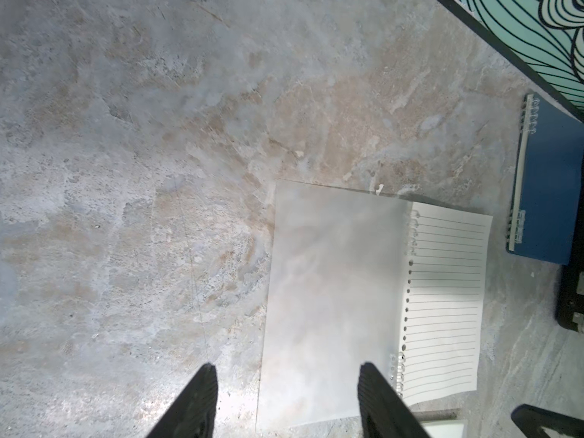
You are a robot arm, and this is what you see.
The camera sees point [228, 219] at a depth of 21 cm.
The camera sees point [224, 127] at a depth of 21 cm.
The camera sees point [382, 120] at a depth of 27 cm.
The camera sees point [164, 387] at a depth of 20 cm.
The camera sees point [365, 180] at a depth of 26 cm.
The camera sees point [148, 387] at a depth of 19 cm.
